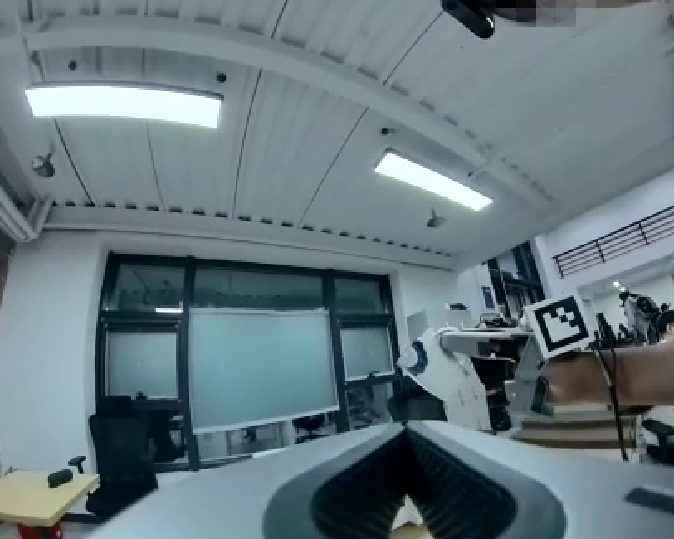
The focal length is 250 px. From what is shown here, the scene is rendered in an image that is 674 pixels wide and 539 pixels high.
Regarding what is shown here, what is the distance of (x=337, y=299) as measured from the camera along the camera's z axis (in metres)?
3.562

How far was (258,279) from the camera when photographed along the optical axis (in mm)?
3253

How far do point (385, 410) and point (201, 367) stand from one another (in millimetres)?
2367

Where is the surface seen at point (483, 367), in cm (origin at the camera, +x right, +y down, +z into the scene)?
(20.1, 13.8, 28.9)

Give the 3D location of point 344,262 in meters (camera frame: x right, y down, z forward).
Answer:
(0.096, -0.091, 3.411)

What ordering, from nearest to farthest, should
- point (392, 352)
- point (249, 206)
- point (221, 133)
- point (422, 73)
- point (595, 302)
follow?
point (422, 73), point (221, 133), point (249, 206), point (392, 352), point (595, 302)

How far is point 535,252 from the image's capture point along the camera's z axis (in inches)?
224.36

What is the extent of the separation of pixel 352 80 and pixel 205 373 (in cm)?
290.6

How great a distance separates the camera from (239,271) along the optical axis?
318.4 centimetres

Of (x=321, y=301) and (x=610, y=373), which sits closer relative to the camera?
(x=610, y=373)

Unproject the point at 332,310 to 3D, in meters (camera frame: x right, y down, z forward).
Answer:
(-0.065, 0.550, 3.334)

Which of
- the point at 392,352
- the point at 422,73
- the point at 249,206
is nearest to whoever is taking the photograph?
the point at 422,73

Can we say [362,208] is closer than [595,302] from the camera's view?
Yes

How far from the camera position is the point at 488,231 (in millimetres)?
3321

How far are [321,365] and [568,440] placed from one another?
304.0cm

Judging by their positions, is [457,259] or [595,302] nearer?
[457,259]

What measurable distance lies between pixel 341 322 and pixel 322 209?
4.856 feet

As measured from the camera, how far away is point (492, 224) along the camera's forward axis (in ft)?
10.307

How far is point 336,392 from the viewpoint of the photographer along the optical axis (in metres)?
2.925

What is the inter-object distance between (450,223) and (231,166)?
2.632 meters

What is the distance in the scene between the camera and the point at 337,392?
2.906 m

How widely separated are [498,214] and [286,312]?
10.150 feet

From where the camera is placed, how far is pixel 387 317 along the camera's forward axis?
357.2 cm
